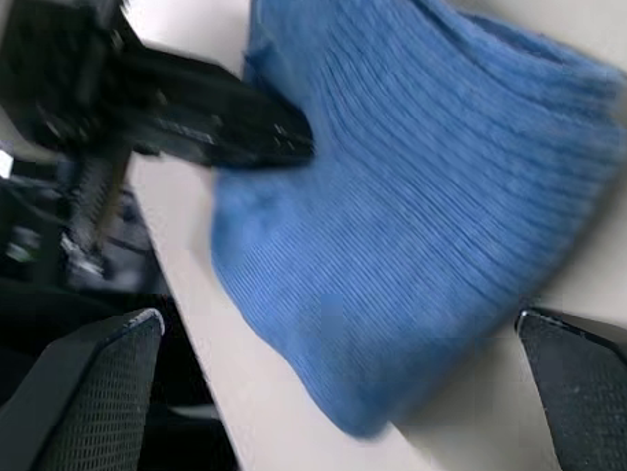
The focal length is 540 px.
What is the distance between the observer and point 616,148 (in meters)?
0.09

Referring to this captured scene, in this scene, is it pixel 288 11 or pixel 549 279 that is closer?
pixel 549 279

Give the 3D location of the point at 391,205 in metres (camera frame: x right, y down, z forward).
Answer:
(0.017, -0.007, 0.120)

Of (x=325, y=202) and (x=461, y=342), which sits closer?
(x=461, y=342)

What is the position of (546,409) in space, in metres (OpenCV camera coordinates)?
(0.039, 0.029, 0.088)

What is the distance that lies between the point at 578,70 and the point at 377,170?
0.05m

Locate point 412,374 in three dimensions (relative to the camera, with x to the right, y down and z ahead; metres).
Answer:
(0.020, 0.028, 0.109)

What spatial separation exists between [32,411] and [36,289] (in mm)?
933

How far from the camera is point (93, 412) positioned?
6.8 centimetres

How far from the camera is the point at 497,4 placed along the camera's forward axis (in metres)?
0.12

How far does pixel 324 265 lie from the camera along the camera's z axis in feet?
0.45

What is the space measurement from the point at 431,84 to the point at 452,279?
3.8cm

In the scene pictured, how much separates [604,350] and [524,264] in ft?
0.08

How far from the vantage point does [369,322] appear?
0.12 metres

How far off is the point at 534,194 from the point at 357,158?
50 mm

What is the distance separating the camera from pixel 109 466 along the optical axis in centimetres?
7.3

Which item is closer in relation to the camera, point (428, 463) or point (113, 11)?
point (428, 463)

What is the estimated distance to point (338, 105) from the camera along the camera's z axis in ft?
0.45

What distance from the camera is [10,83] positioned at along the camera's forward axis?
0.502ft

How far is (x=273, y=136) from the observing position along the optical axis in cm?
15.0
